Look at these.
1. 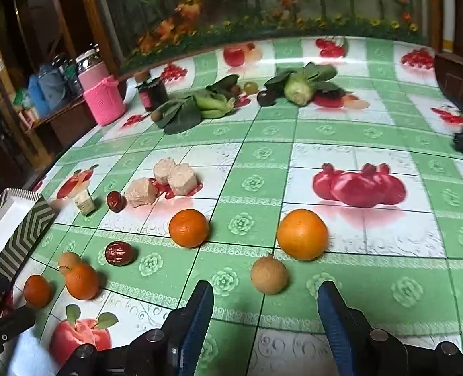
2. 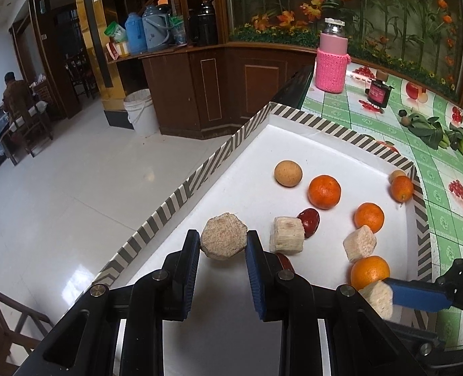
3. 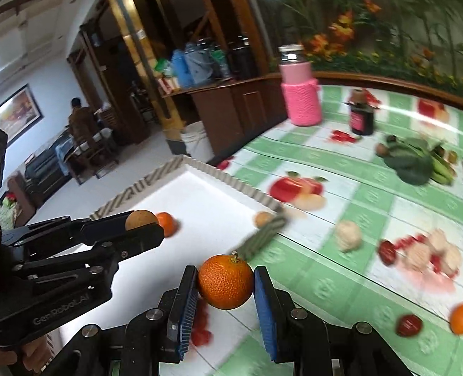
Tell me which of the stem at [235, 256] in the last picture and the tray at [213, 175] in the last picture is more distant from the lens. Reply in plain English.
Between the stem at [235, 256] in the last picture and the tray at [213, 175] in the last picture, the more distant from the lens is the tray.

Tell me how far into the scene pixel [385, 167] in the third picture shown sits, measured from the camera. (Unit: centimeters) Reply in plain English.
Pixel [385, 167] in the third picture shown sits 28.9 centimeters from the camera.

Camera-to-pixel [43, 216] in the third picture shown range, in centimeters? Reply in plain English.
From where the picture was taken, pixel [43, 216] in the third picture shown is about 261.0 centimeters away.

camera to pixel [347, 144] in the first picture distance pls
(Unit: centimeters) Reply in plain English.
Pixel [347, 144] in the first picture has a depth from the camera of 25.4 centimeters.

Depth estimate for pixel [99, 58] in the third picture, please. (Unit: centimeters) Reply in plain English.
Looking through the camera, pixel [99, 58] in the third picture is about 264.8 centimeters away.

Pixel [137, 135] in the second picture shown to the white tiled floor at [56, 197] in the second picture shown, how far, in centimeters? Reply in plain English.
In the real scene, pixel [137, 135] in the second picture shown and the white tiled floor at [56, 197] in the second picture shown are separated by 95.2 centimeters, point to point.

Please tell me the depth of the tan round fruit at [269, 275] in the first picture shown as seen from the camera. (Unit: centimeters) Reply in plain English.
Relative to the camera, the tan round fruit at [269, 275] in the first picture shown sits at a depth of 14.0 centimeters.

